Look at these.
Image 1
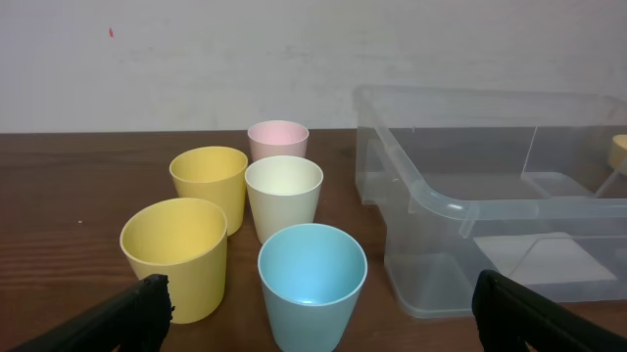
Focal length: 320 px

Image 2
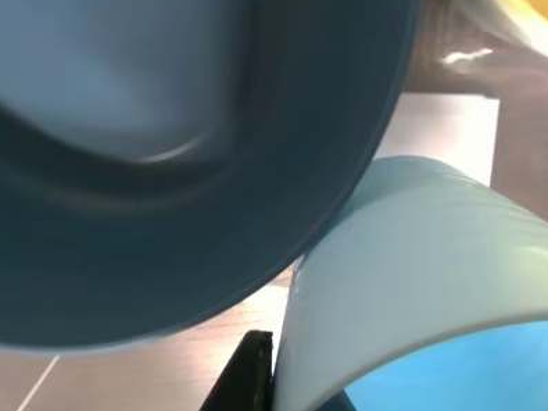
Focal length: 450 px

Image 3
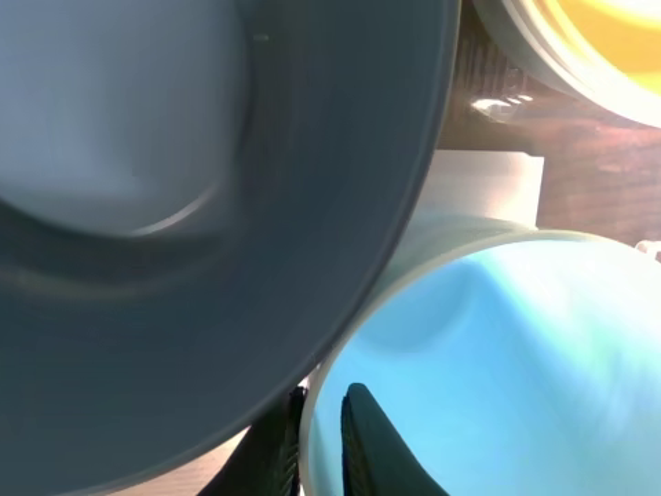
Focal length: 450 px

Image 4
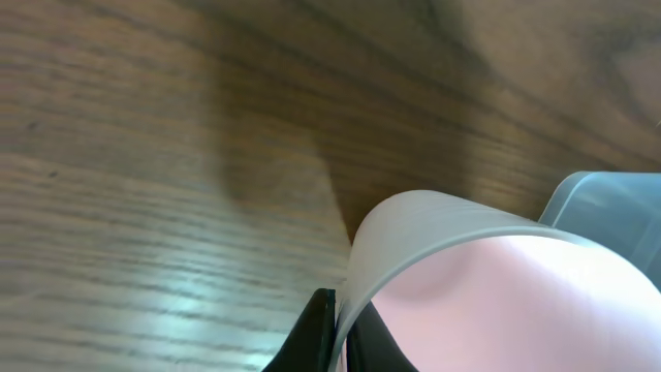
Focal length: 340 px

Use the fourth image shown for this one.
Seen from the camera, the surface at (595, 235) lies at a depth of 187 millimetres.
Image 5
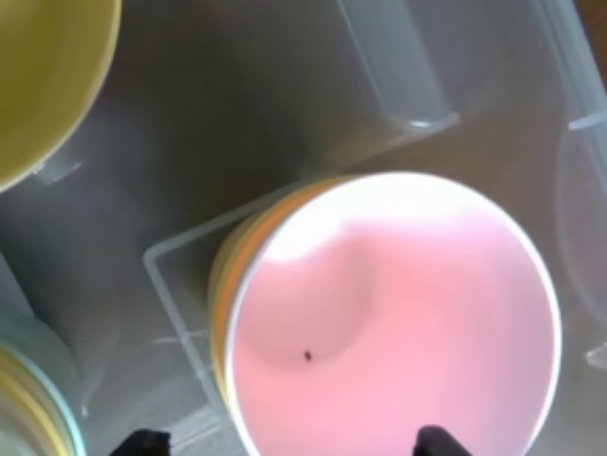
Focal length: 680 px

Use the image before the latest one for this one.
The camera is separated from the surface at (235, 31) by 134 millimetres.
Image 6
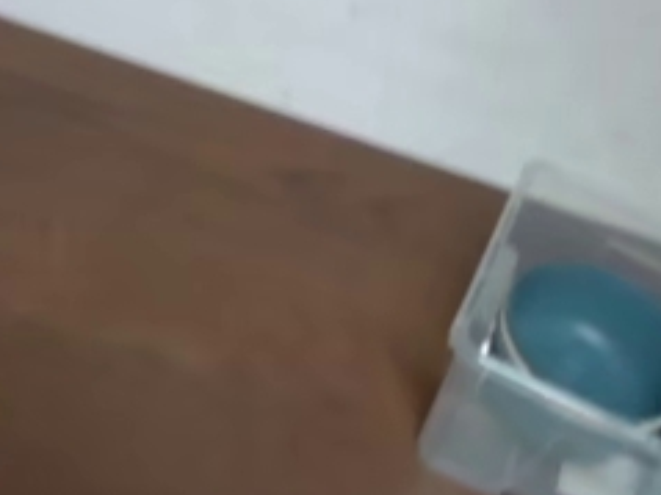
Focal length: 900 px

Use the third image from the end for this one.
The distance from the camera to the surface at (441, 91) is 157 millimetres.
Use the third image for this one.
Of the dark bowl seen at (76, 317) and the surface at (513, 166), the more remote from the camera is the surface at (513, 166).
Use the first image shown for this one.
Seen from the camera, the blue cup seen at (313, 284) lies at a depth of 278 millimetres.
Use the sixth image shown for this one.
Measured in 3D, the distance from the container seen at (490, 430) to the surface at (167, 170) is 391 millimetres.
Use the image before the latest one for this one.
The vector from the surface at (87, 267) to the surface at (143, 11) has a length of 91 millimetres.
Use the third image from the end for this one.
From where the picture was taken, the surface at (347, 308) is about 78 millimetres away.
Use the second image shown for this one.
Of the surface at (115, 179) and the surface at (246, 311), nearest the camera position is the surface at (115, 179).
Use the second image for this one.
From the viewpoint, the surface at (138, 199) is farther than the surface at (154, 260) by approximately 24 millimetres.
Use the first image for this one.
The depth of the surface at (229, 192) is 320 millimetres.
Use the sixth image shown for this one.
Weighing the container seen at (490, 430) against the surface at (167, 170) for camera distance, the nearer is the container seen at (490, 430).
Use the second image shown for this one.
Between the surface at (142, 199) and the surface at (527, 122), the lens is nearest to the surface at (142, 199).
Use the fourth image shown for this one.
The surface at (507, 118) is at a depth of 166 millimetres.
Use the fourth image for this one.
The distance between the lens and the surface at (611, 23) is 170 millimetres.
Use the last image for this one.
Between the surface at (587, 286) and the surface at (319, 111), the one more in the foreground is the surface at (587, 286).
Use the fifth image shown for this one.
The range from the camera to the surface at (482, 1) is 266 millimetres.
